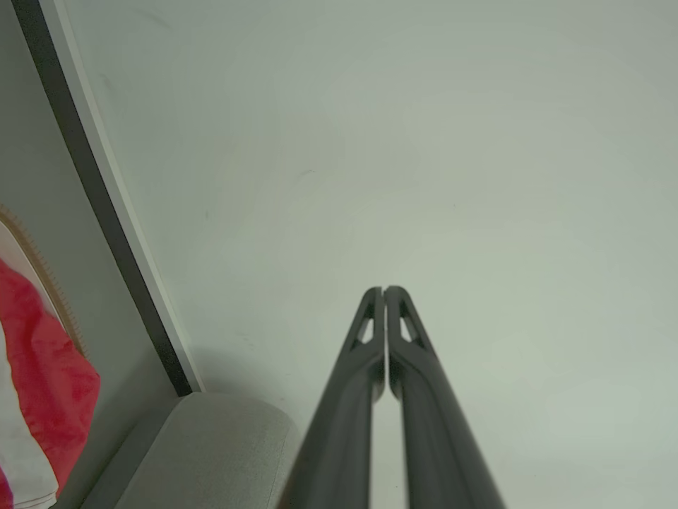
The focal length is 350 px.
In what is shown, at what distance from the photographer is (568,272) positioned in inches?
23.09

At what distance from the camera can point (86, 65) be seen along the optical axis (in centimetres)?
52.8

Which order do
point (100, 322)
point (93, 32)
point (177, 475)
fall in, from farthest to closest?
point (100, 322) > point (177, 475) > point (93, 32)

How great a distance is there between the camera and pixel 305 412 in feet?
2.866

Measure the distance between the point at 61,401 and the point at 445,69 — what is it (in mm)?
620

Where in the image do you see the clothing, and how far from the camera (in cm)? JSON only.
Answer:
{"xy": [2, 367], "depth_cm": 36.7}

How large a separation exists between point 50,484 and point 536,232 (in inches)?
28.55

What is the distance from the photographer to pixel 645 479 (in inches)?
33.54

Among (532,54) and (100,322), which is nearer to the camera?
(532,54)

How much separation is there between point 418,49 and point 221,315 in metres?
0.603

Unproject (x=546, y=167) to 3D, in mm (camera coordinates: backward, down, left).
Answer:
(-506, -136, -323)

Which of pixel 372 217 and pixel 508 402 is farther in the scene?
pixel 508 402

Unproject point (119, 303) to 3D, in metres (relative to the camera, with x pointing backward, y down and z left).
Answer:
(-0.704, 0.096, 0.424)

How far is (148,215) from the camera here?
2.108ft

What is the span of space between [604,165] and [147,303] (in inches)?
34.34

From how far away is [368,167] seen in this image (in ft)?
1.792

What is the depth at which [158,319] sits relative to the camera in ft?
2.498

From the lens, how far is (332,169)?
21.86 inches
